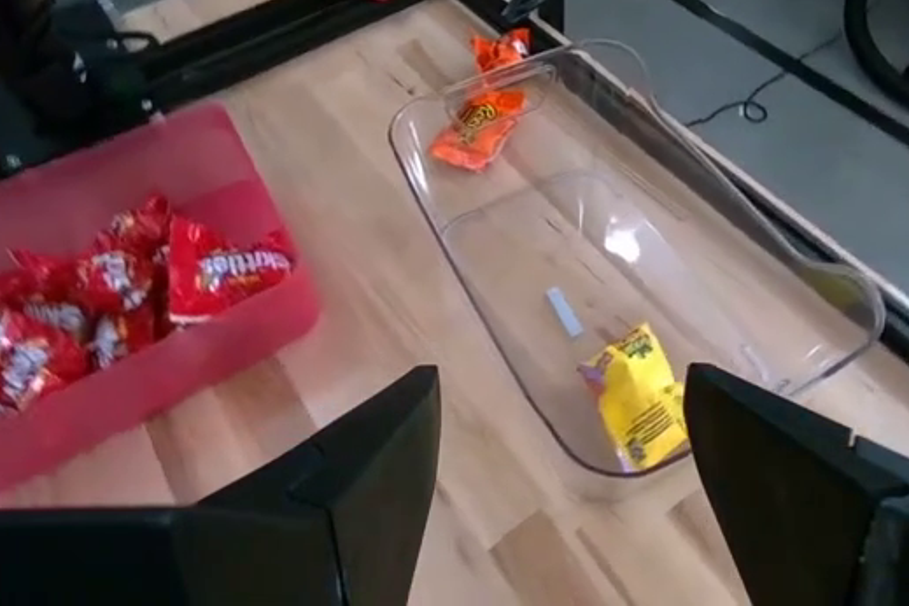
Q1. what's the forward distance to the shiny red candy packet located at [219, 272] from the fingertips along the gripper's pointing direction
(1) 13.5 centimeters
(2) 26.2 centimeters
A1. 2

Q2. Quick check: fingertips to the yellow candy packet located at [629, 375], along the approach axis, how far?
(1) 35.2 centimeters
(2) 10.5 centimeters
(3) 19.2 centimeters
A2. 3

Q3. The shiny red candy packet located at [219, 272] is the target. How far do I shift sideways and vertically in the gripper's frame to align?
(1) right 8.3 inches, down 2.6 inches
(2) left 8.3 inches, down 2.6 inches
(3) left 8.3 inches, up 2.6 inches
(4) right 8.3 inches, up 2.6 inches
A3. 2

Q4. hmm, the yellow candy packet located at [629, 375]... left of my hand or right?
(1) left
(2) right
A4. 2

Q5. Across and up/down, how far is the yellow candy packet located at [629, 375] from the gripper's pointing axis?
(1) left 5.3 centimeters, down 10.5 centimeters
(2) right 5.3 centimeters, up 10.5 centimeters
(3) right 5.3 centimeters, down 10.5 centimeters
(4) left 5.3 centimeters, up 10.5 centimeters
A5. 3

